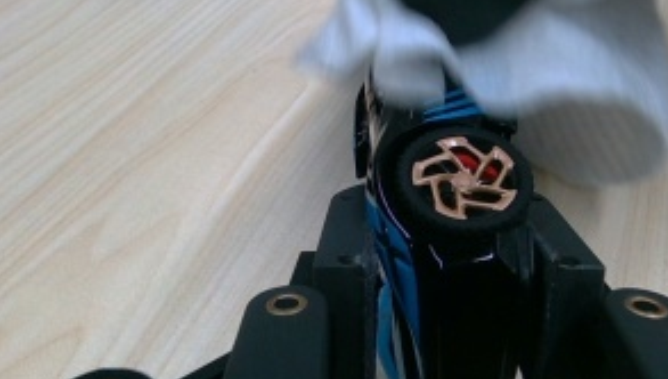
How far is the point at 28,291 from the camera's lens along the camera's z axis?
15.6 centimetres

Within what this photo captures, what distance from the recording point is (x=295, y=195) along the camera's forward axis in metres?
0.17

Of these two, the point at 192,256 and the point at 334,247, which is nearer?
the point at 334,247

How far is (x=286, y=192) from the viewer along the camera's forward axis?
16.6 cm

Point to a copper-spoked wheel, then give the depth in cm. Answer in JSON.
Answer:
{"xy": [463, 179], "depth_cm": 6.7}

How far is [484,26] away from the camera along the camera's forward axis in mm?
88

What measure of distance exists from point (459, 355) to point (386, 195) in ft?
0.08

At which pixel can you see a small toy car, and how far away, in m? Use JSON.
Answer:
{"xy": [445, 250], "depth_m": 0.066}

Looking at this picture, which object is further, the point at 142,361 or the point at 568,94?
the point at 142,361

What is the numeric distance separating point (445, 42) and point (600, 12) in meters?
0.04

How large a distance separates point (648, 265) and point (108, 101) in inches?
7.97

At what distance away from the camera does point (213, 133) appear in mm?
188

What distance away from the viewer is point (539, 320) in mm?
69

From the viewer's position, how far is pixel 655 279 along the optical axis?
128 mm

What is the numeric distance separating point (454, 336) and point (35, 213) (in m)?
0.16

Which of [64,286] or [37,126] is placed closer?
[64,286]

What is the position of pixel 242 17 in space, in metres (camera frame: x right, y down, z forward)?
(-0.042, -0.080, 0.237)

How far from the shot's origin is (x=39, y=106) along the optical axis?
0.693 feet

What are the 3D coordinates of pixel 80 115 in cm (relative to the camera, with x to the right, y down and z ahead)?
(-9.7, -2.9, 20.5)
